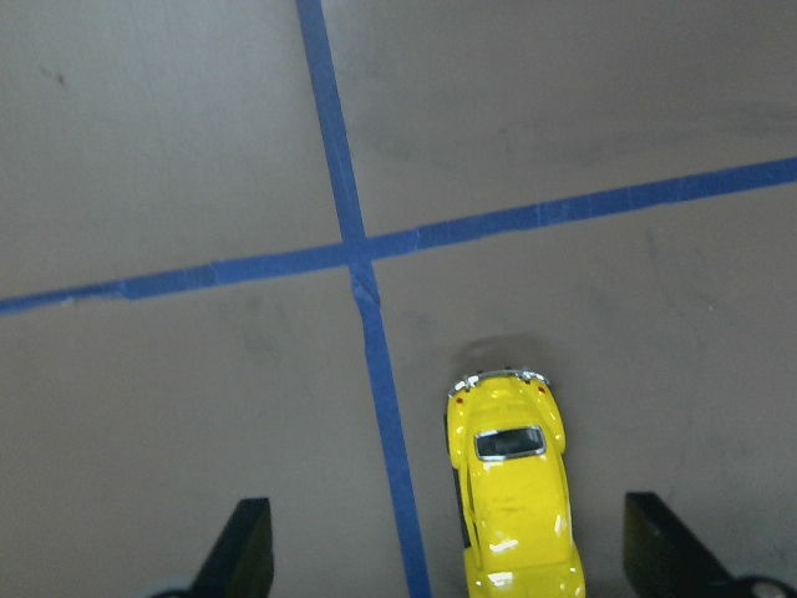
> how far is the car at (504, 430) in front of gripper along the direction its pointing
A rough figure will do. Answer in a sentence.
Looking down the gripper's axis, the fingertips are behind the car at (504, 430) by 7 centimeters.
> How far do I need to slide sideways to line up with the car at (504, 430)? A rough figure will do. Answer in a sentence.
Centering the tool tip on the car at (504, 430) calls for a sideways translation of 3 centimeters right.
